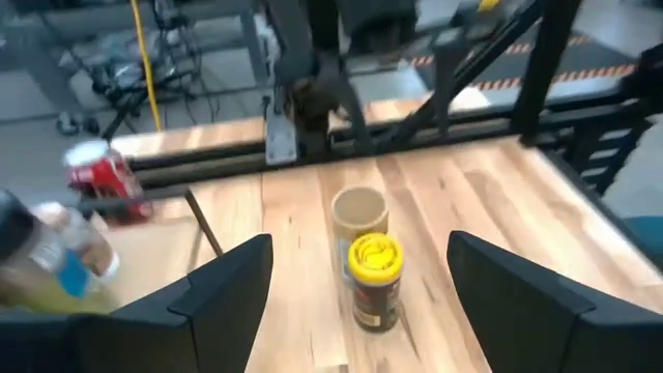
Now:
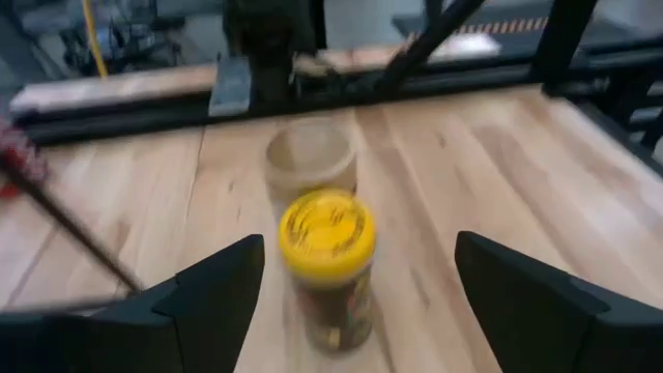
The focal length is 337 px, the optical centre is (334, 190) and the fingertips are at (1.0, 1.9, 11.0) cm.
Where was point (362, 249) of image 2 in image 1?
[396, 267]
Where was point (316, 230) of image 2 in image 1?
[370, 257]
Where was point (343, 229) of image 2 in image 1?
[385, 256]
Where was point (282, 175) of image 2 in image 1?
[344, 223]
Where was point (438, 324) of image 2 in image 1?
[441, 314]
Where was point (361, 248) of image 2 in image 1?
[395, 267]
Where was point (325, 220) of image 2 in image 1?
[375, 251]
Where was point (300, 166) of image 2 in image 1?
[357, 218]
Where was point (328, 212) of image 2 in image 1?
[377, 247]
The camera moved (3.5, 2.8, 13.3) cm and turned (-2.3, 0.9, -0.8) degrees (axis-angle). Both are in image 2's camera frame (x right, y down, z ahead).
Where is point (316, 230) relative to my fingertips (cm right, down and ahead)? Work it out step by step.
Match in image 1: (370, 257)
Lens distortion: small
With the camera's turn undone = (370, 257) rotated by (2.3, -0.9, 0.8) degrees = (364, 243)
Shift in x = 364 - 316 = 48 px
Pixels from centre = 364 - 334 = 30 px
Depth = (focal length · move right - pixels from centre · move ahead) / shift = (337 · 3.5 - 30 · 13.3) / 48 = (1179.5 - 399) / 48 = 780.5 / 48 = 16.3 cm
Right of the camera = (x - centre x) · depth / focal length = (316 - 334) · 16.3 / 337 = -0.9 cm
Down from the camera = (y - centre y) · depth / focal length = (230 - 190) · 16.3 / 337 = 1.9 cm
From the fingertips = (right, down, depth) - fingertips = (-0.9, 1.9, 16.3) - (1.0, 1.9, 11.0) = (-1.9, 0.0, 5.3) cm
Would closing now pinch that exact spot? no
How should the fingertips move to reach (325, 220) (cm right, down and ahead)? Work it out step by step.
Match in image 1: (375, 251)
Lens distortion: small
With the camera's turn undone = (375, 251) rotated by (2.3, -0.9, 0.8) degrees = (369, 238)
Shift in x = 369 - 325 = 44 px
Pixels from centre = 369 - 334 = 35 px
Depth = (focal length · move right - pixels from centre · move ahead) / shift = (337 · 3.5 - 35 · 13.3) / 44 = (1179.5 - 465.5) / 44 = 714 / 44 = 16.2 cm
Right of the camera = (x - centre x) · depth / focal length = (325 - 334) · 16.2 / 337 = -0.4 cm
Down from the camera = (y - centre y) · depth / focal length = (220 - 190) · 16.2 / 337 = 1.4 cm
From the fingertips = (right, down, depth) - fingertips = (-0.4, 1.4, 16.2) - (1.0, 1.9, 11.0) = (-1.4, -0.5, 5.2) cm
Would closing now pinch that exact spot? no
